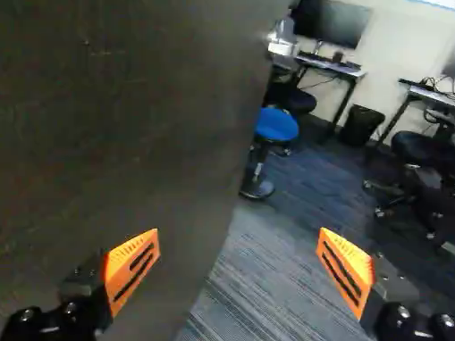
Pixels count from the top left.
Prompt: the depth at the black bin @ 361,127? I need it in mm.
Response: About 2401 mm.

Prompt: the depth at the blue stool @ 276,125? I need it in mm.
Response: About 1258 mm.

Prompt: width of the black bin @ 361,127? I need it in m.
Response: Close to 0.328 m.

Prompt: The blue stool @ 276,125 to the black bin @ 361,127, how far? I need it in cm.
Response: approx 167.9 cm

